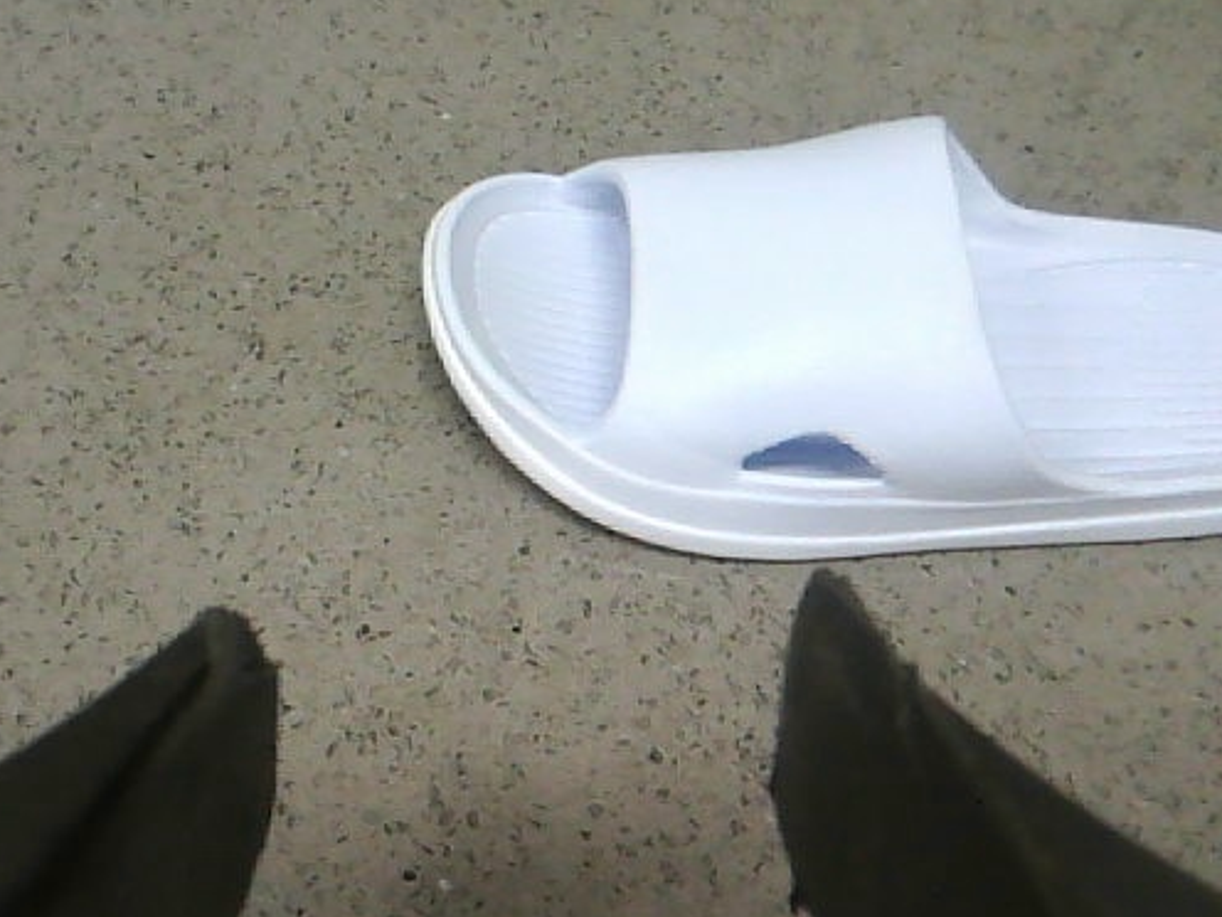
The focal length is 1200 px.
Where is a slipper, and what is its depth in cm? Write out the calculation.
Location: (801, 351)
Edge pixels: (872, 126), (896, 549)
Apparent span = √((896 - 872)² + (549 - 126)²) = 424 px
True span ≈ 9.9 cm
Depth = focal length · true span / apparent span = 1200 · 9.9 / 424 = 28.0 cm
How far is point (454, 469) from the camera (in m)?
0.29
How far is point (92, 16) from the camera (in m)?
0.36
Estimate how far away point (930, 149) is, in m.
0.28
